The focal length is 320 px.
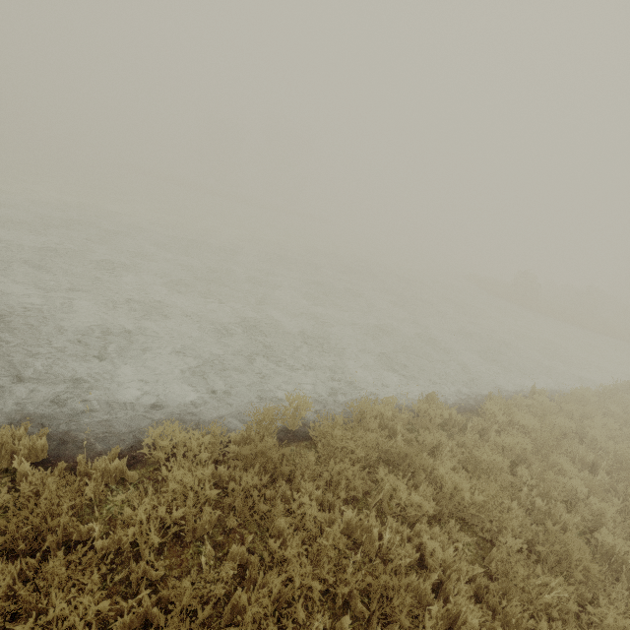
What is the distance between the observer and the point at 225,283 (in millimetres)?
12023

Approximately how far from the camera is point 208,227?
22.4 metres

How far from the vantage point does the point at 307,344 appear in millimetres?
8961

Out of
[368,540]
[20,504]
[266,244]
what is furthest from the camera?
[266,244]

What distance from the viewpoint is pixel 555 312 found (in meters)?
26.2

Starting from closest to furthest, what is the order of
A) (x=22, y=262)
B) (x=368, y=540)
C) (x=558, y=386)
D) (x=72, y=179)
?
(x=368, y=540), (x=22, y=262), (x=558, y=386), (x=72, y=179)

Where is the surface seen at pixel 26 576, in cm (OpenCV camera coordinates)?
(-249, 225, 271)

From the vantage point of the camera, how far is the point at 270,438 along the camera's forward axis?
12.9ft

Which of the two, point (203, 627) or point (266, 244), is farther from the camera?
point (266, 244)

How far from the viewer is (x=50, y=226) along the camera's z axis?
1248 centimetres

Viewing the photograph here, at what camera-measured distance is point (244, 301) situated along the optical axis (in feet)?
35.2

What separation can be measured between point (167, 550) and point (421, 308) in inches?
607

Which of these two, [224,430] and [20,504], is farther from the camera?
[224,430]

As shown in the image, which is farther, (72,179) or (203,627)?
(72,179)

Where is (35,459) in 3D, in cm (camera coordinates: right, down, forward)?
(-325, 168, 367)

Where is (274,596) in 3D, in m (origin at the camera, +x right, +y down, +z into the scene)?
(-0.35, 2.41, 2.70)

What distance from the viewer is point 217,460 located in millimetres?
4363

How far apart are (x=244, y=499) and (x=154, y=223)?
18.6 m

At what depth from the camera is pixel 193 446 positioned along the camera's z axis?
3.84m

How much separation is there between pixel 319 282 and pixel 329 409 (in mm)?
10372
